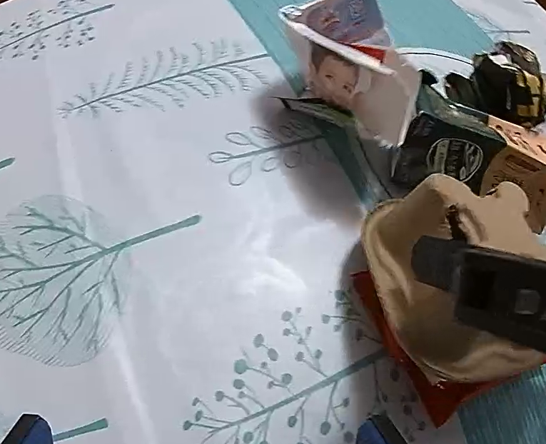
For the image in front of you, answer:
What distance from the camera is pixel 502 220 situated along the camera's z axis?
0.563ft

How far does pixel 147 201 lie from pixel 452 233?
0.15 metres

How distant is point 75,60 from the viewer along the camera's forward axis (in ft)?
0.91

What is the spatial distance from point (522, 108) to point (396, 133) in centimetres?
9.5

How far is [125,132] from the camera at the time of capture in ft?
0.81

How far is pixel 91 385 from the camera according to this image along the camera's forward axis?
0.17m

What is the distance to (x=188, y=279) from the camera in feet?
0.68

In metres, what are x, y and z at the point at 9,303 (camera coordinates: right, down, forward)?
(-0.131, 0.037, 0.188)

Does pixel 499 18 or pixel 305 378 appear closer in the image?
pixel 305 378

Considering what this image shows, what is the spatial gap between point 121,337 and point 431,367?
5.56 inches

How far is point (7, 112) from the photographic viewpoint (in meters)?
0.25

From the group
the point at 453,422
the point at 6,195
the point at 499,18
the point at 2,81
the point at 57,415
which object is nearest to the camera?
the point at 57,415

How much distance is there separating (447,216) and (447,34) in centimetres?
24.8

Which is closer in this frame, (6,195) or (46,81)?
(6,195)

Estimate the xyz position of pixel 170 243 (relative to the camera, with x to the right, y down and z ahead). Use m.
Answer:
(-0.051, 0.010, 0.214)

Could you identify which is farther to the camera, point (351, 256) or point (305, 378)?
point (351, 256)

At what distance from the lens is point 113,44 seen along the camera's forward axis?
28.8 centimetres

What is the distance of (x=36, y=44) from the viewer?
0.944 feet

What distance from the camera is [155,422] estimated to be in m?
0.17

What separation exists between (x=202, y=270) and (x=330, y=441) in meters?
0.10

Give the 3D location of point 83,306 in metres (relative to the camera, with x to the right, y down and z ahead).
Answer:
(-0.090, 0.039, 0.193)

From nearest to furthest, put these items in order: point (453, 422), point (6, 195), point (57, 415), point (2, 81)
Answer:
point (57, 415)
point (453, 422)
point (6, 195)
point (2, 81)

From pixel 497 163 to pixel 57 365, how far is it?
0.798ft
